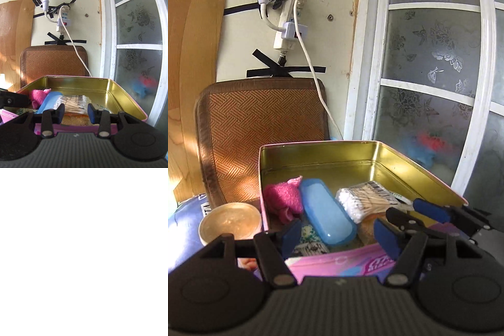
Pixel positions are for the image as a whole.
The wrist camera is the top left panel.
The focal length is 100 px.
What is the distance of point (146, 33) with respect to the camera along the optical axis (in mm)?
303

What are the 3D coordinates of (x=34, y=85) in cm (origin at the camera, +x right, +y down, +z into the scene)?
(-17.7, 0.5, 31.6)

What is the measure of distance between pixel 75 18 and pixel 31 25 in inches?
9.80

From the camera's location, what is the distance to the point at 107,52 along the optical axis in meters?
0.543

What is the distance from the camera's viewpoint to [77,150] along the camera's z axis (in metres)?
0.041

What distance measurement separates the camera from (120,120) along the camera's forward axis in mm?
77

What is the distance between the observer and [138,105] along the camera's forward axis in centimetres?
18.9

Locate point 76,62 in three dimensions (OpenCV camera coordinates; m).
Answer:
(-0.041, -0.117, 0.501)

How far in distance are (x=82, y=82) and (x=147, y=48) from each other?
1.066 feet

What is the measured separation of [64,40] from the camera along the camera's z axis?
1.552 ft

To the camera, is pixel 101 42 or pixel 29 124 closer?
pixel 29 124

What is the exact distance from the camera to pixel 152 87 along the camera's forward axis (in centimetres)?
31.6

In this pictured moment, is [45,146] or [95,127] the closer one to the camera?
[45,146]

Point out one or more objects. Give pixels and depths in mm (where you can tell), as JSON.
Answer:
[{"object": "open gold-lined tin box", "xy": [123, 93], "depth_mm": 281}, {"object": "blue soft case", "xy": [49, 103], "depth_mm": 247}, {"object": "power strip cord", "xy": [77, 53]}, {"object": "orange sponge", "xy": [75, 119], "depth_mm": 198}, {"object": "pink fuzzy cloth", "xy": [38, 97], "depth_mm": 258}]

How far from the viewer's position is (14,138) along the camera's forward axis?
4.0 centimetres

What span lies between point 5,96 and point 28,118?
3.7 centimetres

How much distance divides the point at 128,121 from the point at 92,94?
33.2 cm
